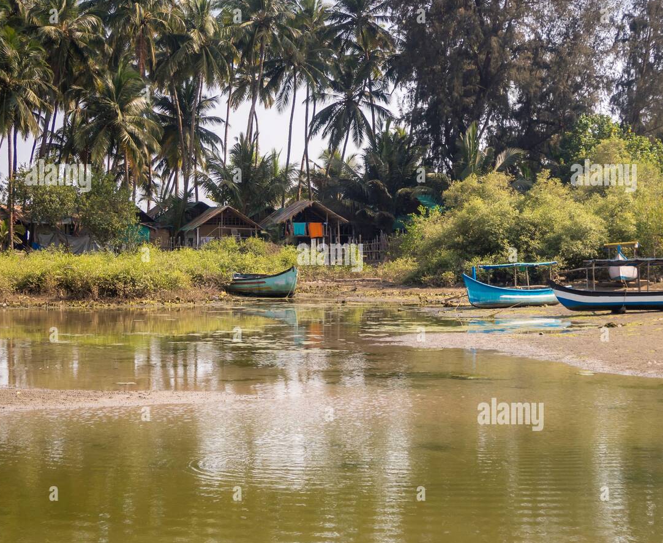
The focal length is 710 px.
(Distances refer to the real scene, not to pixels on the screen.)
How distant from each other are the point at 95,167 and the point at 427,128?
71.0 ft

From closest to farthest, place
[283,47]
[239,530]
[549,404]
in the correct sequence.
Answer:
[239,530]
[549,404]
[283,47]

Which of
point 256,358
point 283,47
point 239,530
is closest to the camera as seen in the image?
point 239,530

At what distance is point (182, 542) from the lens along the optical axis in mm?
5659

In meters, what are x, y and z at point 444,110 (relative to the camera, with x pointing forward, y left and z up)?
(45.43, -7.13, 10.19)

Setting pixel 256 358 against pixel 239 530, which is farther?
pixel 256 358

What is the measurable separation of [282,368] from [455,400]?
13.7 feet

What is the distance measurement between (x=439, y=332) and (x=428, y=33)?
31.3 metres

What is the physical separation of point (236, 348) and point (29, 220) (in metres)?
30.3

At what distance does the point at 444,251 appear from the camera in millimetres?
34222

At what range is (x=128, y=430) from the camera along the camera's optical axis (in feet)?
29.9

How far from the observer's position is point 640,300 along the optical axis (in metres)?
21.5

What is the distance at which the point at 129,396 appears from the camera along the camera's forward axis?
1115 cm

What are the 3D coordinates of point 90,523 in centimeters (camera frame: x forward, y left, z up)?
(606, 206, -215)

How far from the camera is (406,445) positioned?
8388mm

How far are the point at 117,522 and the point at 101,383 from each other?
6487 millimetres

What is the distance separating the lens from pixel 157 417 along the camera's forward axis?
9811mm

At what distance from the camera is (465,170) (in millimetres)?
42664

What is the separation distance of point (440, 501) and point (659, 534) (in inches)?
71.8

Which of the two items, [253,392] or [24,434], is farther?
[253,392]

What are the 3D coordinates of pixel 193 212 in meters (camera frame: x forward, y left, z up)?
(50.28, 9.69, 4.17)

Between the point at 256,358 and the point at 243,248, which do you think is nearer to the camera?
the point at 256,358

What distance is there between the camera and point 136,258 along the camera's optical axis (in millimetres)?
31341
